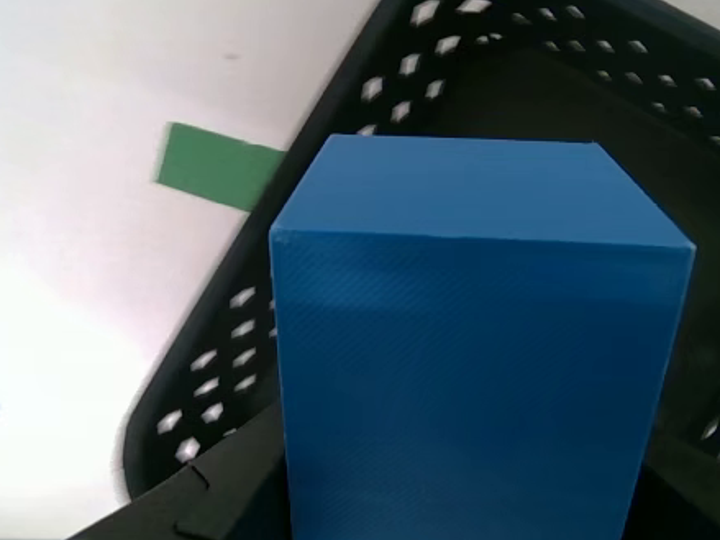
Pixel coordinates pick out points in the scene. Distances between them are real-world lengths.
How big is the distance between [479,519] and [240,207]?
182mm

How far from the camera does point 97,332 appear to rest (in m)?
0.264

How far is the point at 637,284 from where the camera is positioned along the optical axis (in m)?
0.061

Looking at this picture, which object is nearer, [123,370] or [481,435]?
[481,435]

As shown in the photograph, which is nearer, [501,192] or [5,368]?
[501,192]

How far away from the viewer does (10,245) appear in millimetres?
282

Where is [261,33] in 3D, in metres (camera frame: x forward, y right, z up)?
(0.235, -0.035, 0.085)

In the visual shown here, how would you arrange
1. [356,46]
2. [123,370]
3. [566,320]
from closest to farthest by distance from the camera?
[566,320]
[356,46]
[123,370]

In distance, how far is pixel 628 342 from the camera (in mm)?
63

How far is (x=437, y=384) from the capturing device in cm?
6.7

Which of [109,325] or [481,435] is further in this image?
[109,325]

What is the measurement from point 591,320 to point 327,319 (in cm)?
2.7

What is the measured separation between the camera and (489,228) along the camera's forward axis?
6.3cm

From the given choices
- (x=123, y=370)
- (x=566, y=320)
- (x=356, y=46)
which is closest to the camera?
(x=566, y=320)

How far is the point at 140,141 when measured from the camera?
0.256 m

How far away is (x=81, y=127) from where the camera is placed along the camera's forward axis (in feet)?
0.878

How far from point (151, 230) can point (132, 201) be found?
0.015 m

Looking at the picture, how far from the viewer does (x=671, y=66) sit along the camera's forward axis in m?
0.151

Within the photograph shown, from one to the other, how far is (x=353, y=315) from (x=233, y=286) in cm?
11.7

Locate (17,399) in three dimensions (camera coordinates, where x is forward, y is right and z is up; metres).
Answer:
(0.281, -0.150, -0.057)

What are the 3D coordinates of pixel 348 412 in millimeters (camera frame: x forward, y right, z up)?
(70, -1, -16)

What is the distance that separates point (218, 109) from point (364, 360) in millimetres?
195

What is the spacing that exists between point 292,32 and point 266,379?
12.4cm
